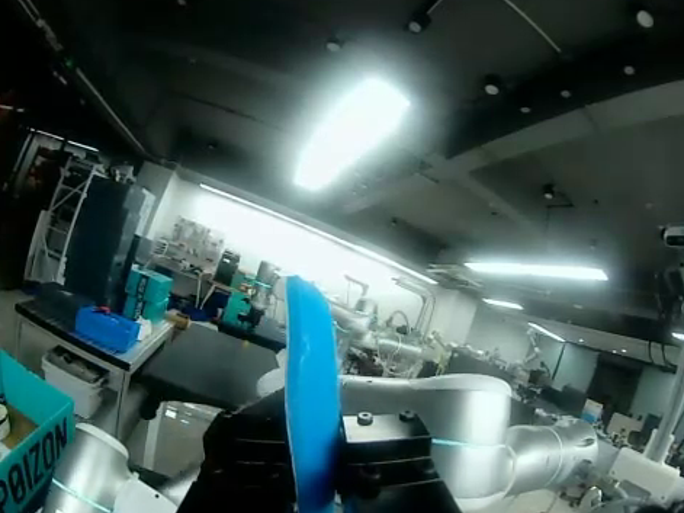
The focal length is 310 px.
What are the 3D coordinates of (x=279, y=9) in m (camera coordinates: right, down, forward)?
(-0.385, -1.671, 1.535)

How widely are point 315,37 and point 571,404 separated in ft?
14.739

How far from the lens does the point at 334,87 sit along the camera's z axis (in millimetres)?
2279

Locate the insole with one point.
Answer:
(311, 390)

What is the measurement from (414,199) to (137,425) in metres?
3.817

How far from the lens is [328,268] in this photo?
5.499m

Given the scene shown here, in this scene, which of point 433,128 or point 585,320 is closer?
point 433,128

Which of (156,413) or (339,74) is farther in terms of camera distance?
(339,74)

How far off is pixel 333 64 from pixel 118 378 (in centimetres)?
240.9

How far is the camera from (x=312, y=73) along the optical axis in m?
2.164

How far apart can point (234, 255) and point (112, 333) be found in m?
4.182

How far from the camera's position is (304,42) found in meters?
1.841

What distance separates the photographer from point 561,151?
1.847 meters

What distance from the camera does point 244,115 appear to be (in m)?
3.314

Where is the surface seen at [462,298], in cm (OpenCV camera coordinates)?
(231.9, 78.7, 553.9)

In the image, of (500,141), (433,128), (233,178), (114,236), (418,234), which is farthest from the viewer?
(418,234)

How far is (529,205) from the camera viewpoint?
2804 mm

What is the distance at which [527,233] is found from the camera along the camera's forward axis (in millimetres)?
3338
